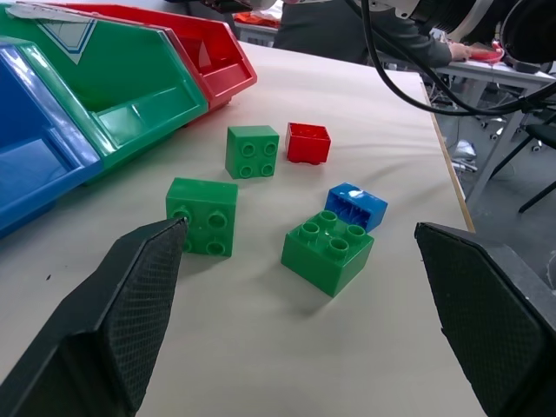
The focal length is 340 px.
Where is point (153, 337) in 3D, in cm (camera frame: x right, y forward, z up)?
(-2.7, 7.5, -2.8)

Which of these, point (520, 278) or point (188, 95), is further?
point (188, 95)

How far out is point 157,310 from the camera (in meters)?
0.078

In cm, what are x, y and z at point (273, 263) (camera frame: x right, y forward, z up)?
(-0.2, 17.5, -2.7)

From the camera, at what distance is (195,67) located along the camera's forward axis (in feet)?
0.984

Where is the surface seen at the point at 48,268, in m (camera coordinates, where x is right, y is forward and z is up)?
(-0.102, 0.150, -0.026)

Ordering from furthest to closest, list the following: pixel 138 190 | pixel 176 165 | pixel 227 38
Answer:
pixel 227 38
pixel 176 165
pixel 138 190

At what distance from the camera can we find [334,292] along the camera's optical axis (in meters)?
0.158

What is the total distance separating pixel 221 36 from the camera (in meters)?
0.361

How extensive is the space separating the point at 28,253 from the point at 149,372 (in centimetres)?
12.1

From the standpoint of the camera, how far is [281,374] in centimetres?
12.3

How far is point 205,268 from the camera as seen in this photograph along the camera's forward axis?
0.165 metres

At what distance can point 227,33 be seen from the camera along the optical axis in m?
0.358

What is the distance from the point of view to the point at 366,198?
0.211m

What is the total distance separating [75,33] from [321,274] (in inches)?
10.61

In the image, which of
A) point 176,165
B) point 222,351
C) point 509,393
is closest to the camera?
point 509,393

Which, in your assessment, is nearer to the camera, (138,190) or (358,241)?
(358,241)

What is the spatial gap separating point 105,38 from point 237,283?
227 millimetres

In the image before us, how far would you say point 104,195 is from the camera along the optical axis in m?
0.203

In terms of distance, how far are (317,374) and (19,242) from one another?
14.9 centimetres

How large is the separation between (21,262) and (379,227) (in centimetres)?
18.9

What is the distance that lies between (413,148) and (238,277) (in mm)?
247

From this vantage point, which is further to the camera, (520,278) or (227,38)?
(227,38)
